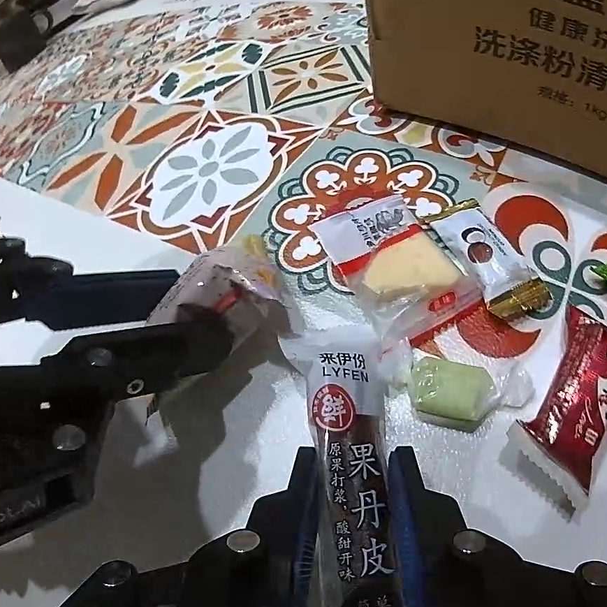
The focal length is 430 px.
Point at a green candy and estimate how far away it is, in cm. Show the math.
Location: (450, 393)
Edge pixels: (411, 386), (491, 402)
Apparent span = √((491 - 411)² + (402 - 386)²) = 82 px
True span ≈ 2.7 cm
Distance = focal length · true span / apparent span = 430 · 2.7 / 82 = 14.2 cm
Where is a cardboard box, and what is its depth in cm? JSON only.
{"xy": [598, 15], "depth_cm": 10.4}
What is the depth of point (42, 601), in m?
0.12
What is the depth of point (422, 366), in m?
0.14
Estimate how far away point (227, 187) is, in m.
0.20
